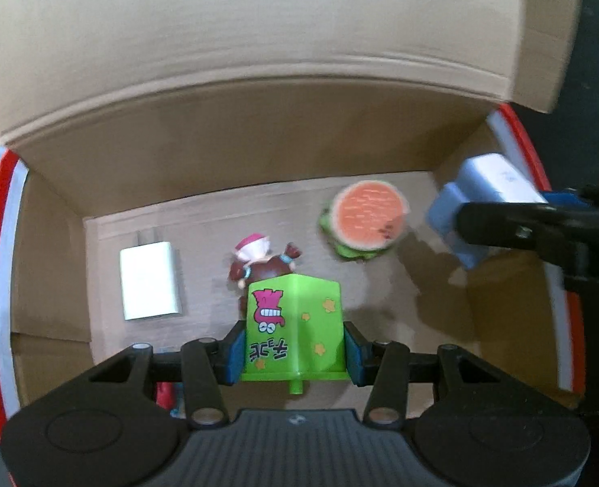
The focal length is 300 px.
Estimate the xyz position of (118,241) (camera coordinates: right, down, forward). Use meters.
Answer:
(-0.135, -0.002, 0.198)

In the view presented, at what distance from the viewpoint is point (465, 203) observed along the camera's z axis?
0.396ft

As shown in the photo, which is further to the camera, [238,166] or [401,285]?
[401,285]

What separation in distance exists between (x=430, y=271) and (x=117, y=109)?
24.2 cm

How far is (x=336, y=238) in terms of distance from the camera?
0.666ft

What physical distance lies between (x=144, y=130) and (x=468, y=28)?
0.627 feet

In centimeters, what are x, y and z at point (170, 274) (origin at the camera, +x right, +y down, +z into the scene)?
(-8.2, 1.9, 18.0)

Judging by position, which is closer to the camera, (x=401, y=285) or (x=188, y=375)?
(x=188, y=375)

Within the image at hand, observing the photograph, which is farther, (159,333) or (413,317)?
(413,317)

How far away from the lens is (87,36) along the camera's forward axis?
0.278 ft

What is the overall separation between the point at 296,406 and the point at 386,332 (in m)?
0.08

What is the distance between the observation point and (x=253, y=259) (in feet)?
0.60

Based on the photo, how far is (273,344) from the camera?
0.12m

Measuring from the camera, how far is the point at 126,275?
0.17m

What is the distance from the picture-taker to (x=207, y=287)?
0.653ft

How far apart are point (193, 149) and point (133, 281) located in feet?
0.30

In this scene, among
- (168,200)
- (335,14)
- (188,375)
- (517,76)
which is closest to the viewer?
(188,375)

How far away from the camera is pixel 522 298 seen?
0.17 meters

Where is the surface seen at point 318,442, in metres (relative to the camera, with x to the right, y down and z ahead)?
(0.004, 0.039, 0.051)

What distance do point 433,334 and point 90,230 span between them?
0.28 metres

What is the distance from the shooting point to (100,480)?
32 millimetres

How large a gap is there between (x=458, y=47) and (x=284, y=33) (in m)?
0.10

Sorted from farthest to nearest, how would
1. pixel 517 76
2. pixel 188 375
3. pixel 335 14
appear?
1. pixel 517 76
2. pixel 335 14
3. pixel 188 375
